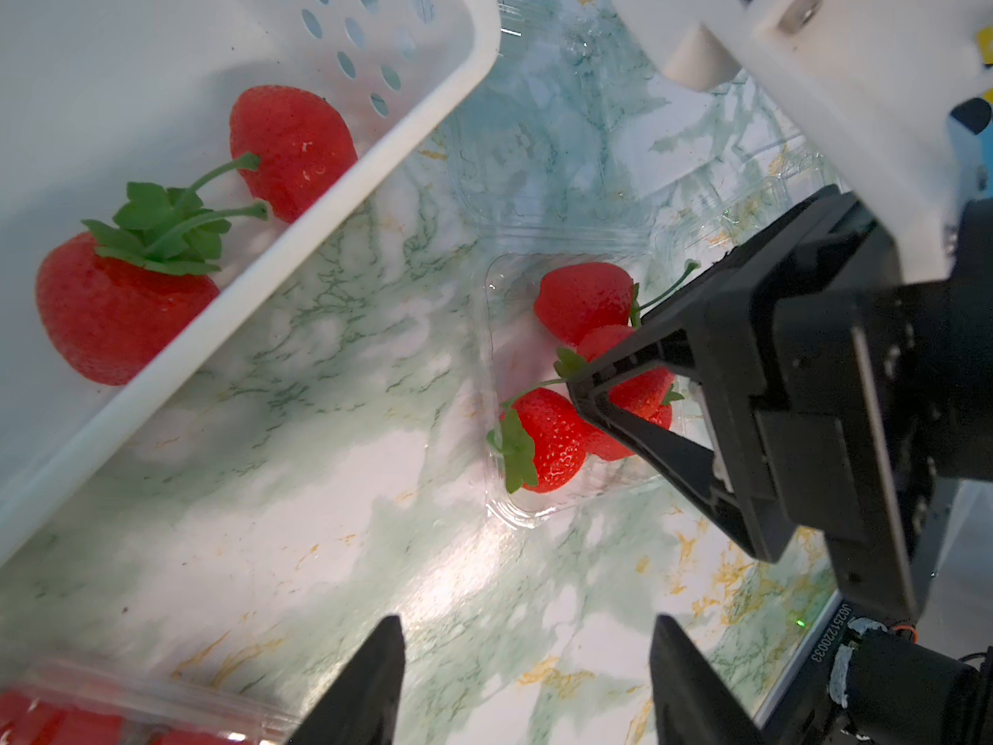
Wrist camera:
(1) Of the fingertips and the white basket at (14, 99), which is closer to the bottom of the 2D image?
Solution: The fingertips are nearer the bottom of the 2D image than the white basket at (14, 99).
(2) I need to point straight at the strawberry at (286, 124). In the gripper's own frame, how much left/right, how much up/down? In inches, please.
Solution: Aligning the claw with the strawberry at (286, 124) in the tool frame takes 2.8 inches to the left and 3.5 inches up.
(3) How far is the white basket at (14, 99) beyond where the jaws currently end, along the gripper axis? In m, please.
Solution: About 0.092 metres, forward only.
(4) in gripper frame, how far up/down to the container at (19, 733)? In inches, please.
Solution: For the arm to point straight at the container at (19, 733), its up/down shift in the gripper's own frame is 1.7 inches down.
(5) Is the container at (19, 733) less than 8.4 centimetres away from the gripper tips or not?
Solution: No.
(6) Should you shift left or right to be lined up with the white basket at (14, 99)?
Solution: I'm going with left.
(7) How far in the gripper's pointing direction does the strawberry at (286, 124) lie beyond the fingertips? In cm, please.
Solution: Around 10.0 centimetres to go.
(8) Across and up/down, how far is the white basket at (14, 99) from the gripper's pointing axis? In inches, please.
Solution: Move 5.7 inches to the left and 3.8 inches up.
